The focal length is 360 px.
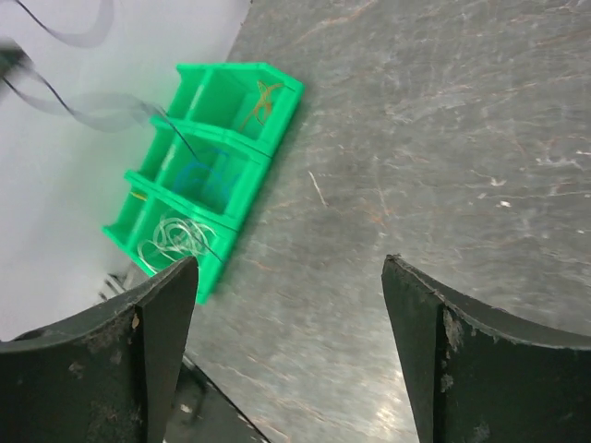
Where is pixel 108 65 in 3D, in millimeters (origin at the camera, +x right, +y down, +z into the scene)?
(-349, -294, 673)

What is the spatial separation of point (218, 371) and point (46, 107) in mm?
538

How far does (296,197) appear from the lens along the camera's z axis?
0.52m

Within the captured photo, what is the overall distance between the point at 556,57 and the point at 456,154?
0.13 metres

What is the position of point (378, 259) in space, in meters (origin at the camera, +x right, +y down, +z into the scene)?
(0.097, 0.043, 0.415)

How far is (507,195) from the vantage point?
0.35m

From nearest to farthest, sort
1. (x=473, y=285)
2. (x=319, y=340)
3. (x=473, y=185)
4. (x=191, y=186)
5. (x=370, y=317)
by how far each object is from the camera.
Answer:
(x=473, y=285) → (x=473, y=185) → (x=370, y=317) → (x=319, y=340) → (x=191, y=186)

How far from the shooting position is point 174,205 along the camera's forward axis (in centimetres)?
56.2

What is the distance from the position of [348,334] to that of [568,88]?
335mm

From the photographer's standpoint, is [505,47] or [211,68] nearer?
[505,47]

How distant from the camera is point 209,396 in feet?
1.67

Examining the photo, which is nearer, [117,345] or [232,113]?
[117,345]

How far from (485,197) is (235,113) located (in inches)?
18.09

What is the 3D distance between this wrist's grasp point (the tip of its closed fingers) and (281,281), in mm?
349

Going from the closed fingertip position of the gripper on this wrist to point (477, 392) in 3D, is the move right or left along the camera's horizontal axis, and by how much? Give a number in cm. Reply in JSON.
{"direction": "right", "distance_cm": 4.1}

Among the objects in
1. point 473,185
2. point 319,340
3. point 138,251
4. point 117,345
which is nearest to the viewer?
point 117,345

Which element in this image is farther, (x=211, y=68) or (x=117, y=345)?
(x=211, y=68)

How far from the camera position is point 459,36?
0.43 meters

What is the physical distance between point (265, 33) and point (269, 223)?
39.7 centimetres

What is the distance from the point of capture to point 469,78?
0.41 meters

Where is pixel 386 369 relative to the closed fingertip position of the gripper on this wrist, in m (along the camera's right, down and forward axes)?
(0.099, 0.136, 0.225)

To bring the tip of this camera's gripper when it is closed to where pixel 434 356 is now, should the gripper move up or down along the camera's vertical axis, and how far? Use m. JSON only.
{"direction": "down", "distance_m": 0.018}

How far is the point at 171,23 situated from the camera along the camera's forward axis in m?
0.73

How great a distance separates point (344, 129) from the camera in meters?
0.50

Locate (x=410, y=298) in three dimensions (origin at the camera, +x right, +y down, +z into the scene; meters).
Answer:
(0.037, 0.024, 0.115)

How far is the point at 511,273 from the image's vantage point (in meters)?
0.33

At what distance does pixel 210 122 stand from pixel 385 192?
35.6cm
